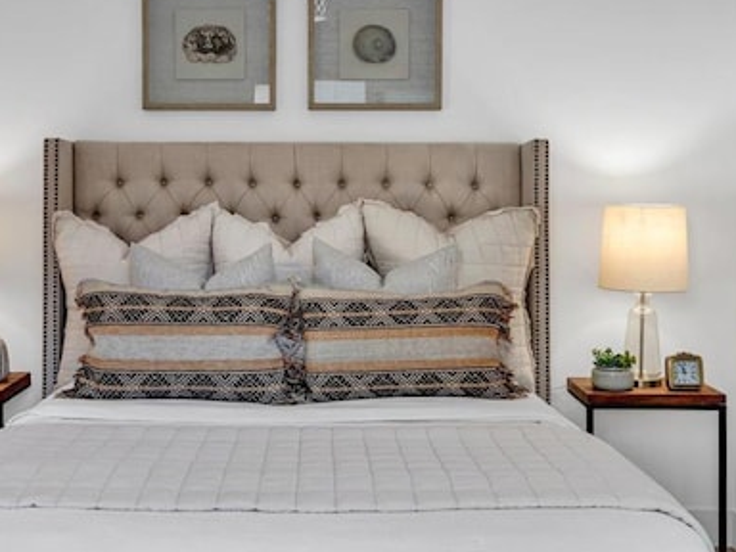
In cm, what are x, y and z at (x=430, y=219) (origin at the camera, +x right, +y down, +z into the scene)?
(24, -22, 344)

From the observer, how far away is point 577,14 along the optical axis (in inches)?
138

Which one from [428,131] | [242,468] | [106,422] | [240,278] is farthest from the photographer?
[428,131]

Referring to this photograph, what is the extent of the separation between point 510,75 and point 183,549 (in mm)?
2437

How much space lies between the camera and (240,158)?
3.38m

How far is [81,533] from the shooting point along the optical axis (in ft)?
5.54

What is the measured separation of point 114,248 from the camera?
3.14 m

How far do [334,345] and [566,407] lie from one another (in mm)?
1306

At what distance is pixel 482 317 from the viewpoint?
2.77m

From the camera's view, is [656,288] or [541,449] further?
[656,288]

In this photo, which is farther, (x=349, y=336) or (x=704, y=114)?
(x=704, y=114)

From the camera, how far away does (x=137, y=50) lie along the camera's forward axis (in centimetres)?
340

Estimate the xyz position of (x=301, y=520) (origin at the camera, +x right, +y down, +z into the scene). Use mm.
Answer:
(-132, 480, 1756)

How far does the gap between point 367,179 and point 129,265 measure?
97 centimetres

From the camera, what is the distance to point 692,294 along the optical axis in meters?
3.62

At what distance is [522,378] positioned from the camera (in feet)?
9.97

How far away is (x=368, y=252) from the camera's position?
326cm

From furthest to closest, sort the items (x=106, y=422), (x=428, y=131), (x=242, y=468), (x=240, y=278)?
1. (x=428, y=131)
2. (x=240, y=278)
3. (x=106, y=422)
4. (x=242, y=468)

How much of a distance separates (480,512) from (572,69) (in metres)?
2.23

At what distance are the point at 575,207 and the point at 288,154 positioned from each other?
117 cm

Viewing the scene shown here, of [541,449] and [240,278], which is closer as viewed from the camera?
[541,449]

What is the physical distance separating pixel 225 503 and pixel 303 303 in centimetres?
104

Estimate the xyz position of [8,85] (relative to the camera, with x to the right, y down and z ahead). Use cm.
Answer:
(-143, -76, 337)
